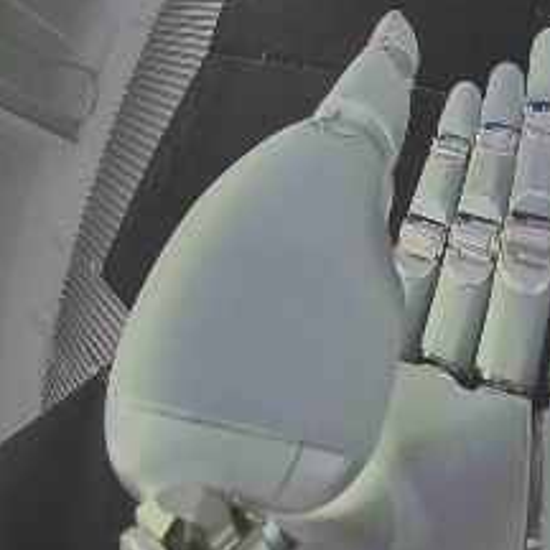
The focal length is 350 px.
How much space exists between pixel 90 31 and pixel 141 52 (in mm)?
364

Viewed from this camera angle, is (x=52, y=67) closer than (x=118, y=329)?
No

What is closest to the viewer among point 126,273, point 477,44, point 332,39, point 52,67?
point 477,44

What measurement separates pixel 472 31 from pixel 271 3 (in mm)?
637

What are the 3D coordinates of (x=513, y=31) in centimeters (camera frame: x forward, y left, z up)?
(52.4, -49.8, 39.4)

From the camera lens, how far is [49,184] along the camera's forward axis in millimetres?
1455

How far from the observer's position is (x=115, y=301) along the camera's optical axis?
3.798ft

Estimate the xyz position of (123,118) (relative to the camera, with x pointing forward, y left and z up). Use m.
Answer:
(1.340, 0.656, 0.486)

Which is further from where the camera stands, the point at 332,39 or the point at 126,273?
the point at 126,273

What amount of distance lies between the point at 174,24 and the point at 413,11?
1.000 meters

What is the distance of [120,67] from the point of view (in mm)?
1400

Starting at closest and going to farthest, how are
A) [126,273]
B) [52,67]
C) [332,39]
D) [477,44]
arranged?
[477,44], [332,39], [126,273], [52,67]

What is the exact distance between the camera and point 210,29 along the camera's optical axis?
3.586 feet

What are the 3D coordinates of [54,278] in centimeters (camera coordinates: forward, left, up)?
(144.1, 98.9, -6.3)

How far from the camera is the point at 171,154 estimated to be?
3.570 feet

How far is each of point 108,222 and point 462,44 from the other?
127.6 centimetres

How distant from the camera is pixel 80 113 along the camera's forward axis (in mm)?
1466

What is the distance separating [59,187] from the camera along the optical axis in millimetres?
1476

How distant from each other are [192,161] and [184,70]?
13.09 inches

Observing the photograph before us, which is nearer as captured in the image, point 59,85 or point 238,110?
point 238,110

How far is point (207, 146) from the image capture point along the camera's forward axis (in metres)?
1.002

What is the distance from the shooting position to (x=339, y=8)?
0.790 m

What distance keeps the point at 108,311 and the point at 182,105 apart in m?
0.624
